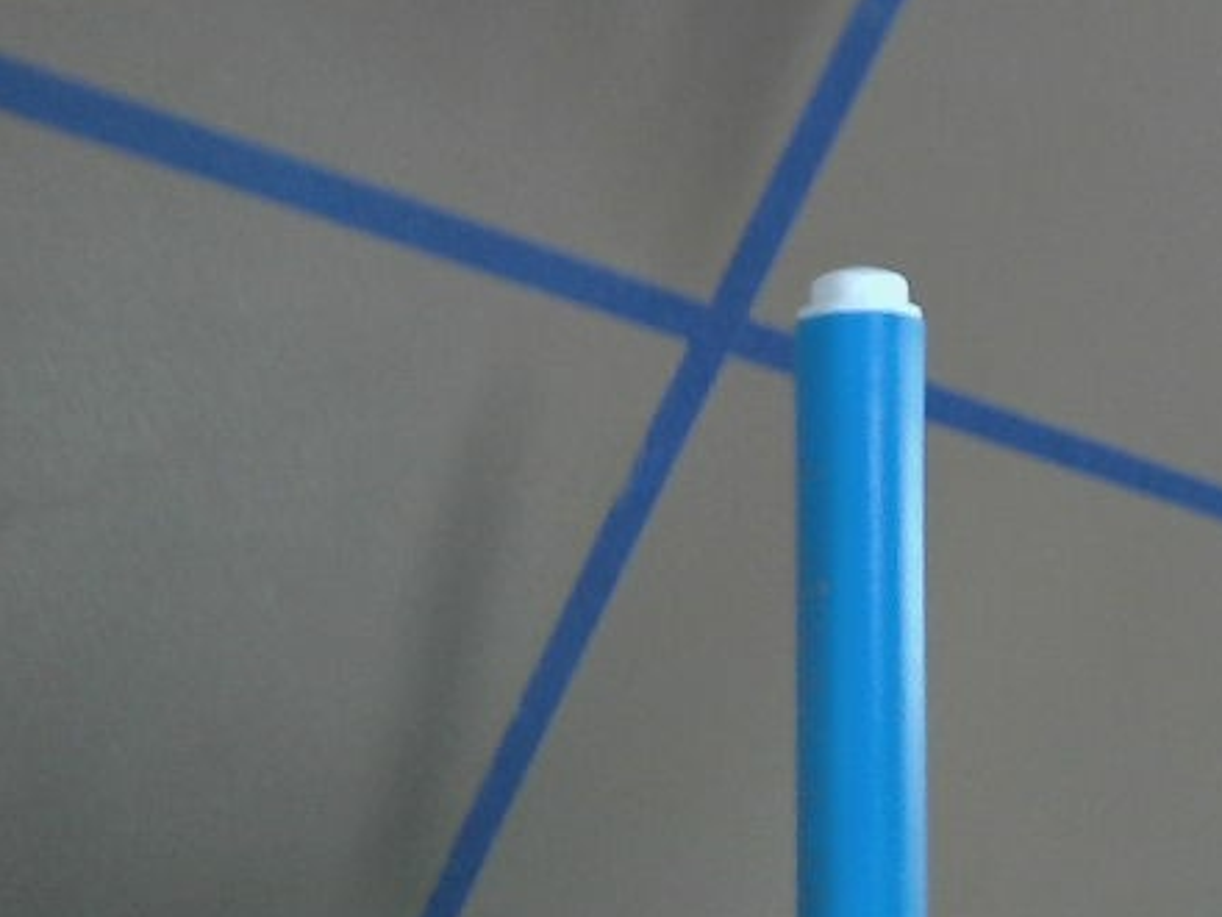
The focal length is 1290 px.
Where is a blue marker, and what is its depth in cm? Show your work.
Position in the image: (865, 846)
Edges: (798, 686), (923, 686)
Size in the image = 923 - 798 = 125 px
True size ≈ 1.4 cm
Depth = focal length * true size / size in the image = 1290 * 1.4 / 125 = 14.4 cm
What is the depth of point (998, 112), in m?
0.294
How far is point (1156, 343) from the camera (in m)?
0.338
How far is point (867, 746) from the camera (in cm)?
14.0
